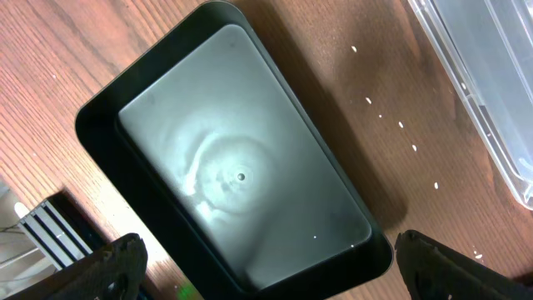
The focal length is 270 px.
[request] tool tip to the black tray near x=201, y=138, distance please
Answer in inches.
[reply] 7.6
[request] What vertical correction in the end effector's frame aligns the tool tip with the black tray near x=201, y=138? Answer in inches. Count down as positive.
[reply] 1.4
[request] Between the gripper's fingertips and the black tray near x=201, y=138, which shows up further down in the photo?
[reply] the gripper's fingertips
